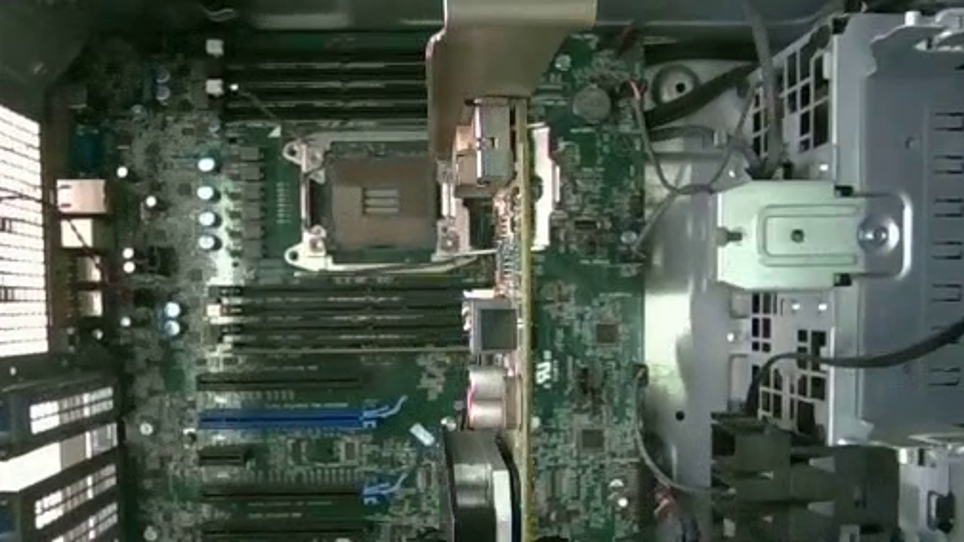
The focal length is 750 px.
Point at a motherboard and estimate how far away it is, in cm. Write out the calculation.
Pixel: (287, 302)
Edges: (94, 332), (640, 326)
Apparent size = √((640 − 94)² + (332 − 326)²) = 546 px
Actual size ≈ 29.6 cm
Distance = focal length × actual size / apparent size = 750 × 29.6 / 546 = 40.7 cm
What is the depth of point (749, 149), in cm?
40.9
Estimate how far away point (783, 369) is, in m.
0.384
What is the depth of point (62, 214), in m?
0.375
